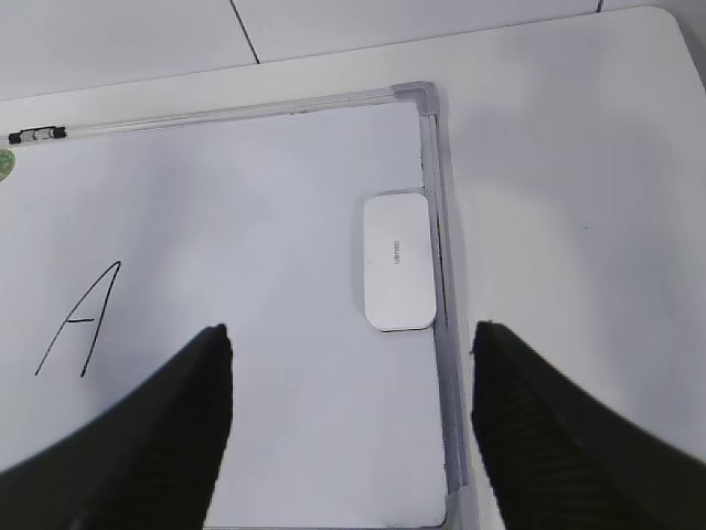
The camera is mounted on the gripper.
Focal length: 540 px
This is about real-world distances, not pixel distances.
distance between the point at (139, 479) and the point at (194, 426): 0.023 m.
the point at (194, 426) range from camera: 0.095 m.
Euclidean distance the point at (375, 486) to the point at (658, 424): 0.224 m.
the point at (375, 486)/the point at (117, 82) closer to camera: The point at (375, 486).
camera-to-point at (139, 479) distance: 0.071 m.
